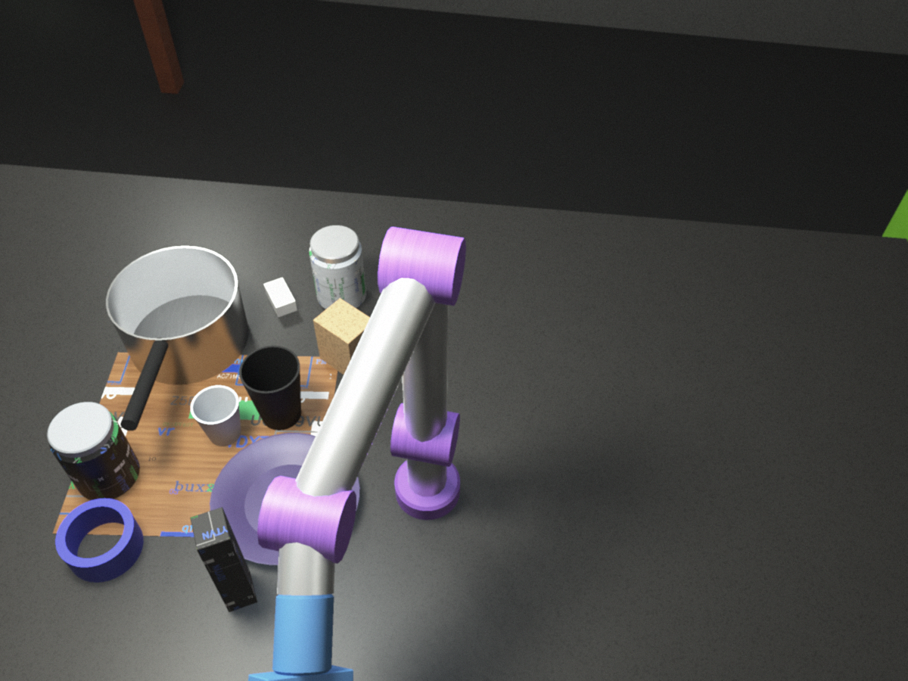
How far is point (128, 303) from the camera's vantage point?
4.436ft

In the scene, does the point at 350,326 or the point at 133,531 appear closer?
the point at 133,531

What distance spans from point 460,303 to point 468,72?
6.715 feet

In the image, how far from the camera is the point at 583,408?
1.30m

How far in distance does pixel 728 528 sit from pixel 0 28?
3.54m

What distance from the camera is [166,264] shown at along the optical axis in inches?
54.02

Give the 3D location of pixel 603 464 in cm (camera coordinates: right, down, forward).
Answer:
(22.2, 18.5, 123.2)

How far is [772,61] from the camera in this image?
3297mm

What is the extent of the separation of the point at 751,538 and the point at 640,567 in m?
0.17

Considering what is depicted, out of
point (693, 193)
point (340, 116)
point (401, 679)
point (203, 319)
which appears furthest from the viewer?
point (340, 116)

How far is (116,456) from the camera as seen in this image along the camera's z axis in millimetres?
1134

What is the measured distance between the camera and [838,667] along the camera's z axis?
1.04 metres

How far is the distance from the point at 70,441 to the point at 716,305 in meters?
1.04

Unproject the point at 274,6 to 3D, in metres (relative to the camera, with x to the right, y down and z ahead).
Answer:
(-0.768, -1.427, 3.539)

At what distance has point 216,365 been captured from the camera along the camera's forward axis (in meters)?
1.32

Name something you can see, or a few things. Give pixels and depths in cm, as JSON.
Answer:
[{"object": "cup", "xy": [271, 377], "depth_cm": 126.3}, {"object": "block", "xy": [280, 296], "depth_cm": 141.0}]

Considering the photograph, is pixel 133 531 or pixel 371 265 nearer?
pixel 133 531

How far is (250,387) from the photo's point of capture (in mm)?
1228
